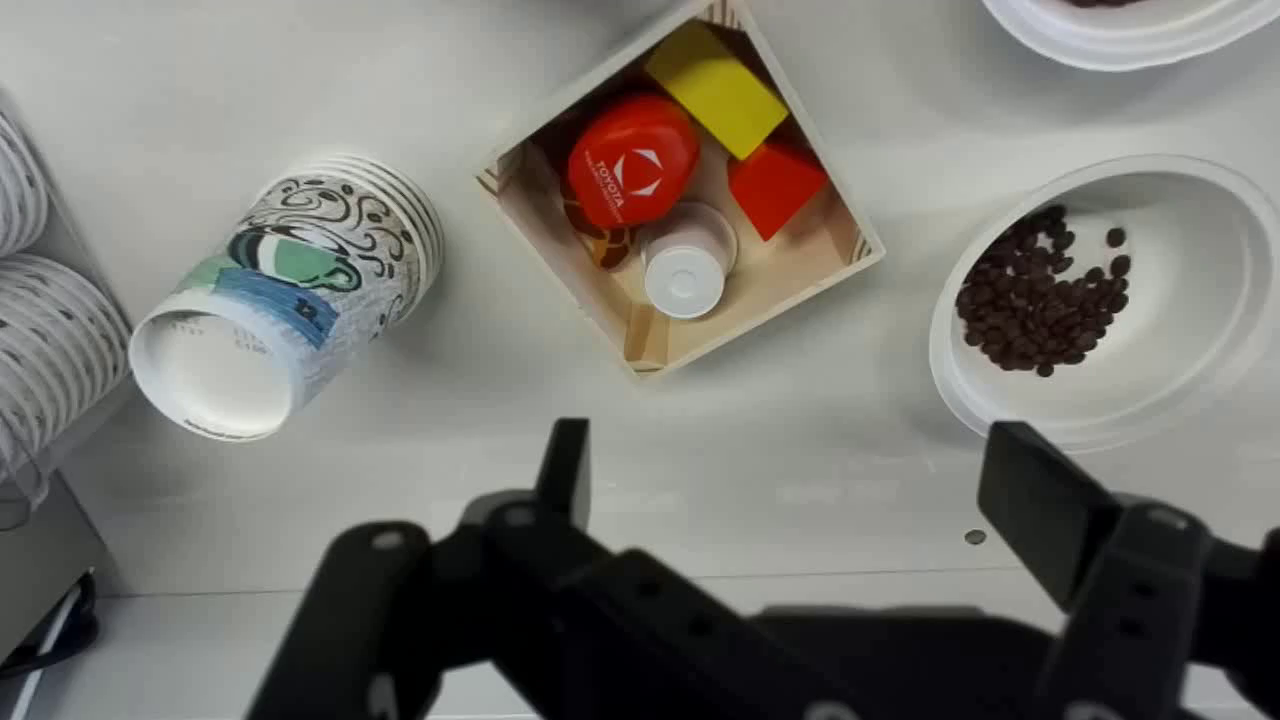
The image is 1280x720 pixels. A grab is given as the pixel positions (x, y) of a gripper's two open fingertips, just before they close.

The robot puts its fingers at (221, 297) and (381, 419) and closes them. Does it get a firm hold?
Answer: No

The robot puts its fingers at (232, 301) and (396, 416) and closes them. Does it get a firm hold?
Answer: No

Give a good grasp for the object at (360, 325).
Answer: [[172, 245], [358, 392]]

